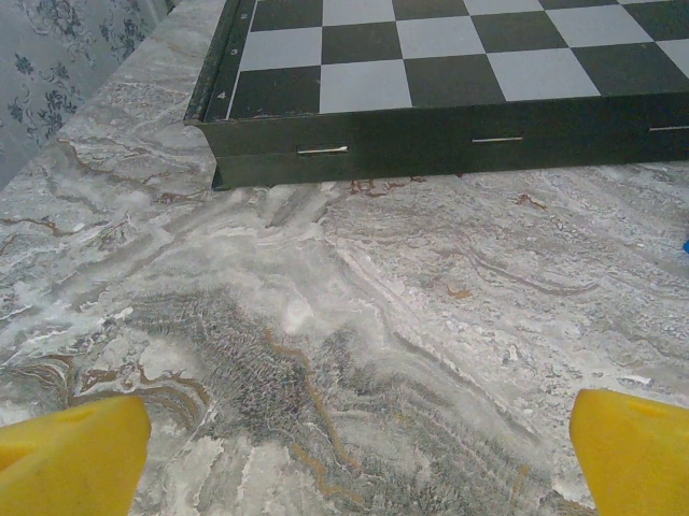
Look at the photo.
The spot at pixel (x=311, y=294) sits 17.6 centimetres from the camera.
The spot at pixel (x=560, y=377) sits 14.8 centimetres from the camera.
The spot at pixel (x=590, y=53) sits 19.7 centimetres from the camera.
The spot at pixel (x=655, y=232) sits 18.1 centimetres from the camera.
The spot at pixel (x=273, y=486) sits 13.3 centimetres from the camera.
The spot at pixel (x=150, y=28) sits 40.5 centimetres from the camera.
